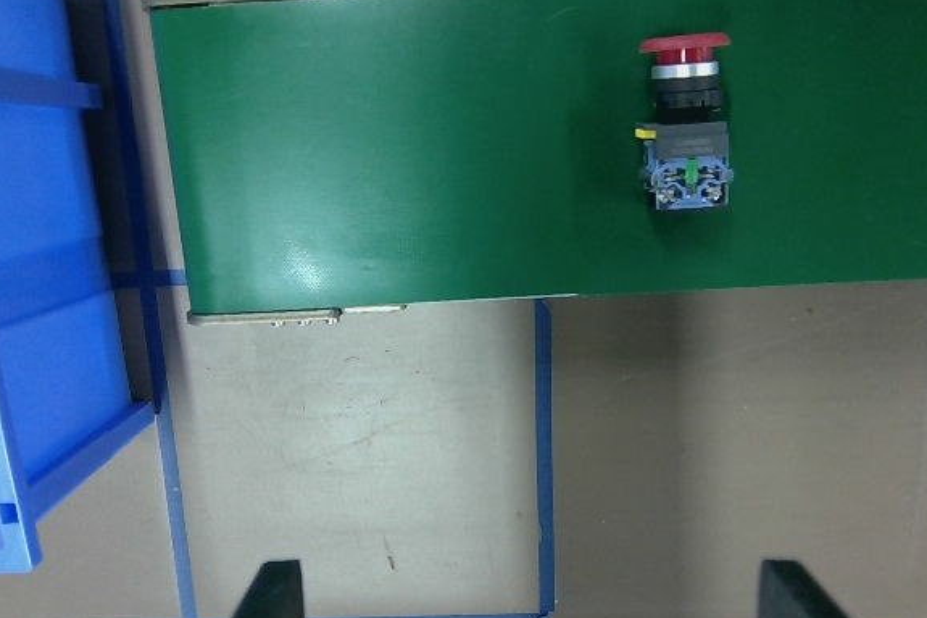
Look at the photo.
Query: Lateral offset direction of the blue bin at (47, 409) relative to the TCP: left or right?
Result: Left, I think.
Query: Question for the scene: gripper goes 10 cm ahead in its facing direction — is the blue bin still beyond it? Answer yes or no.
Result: yes
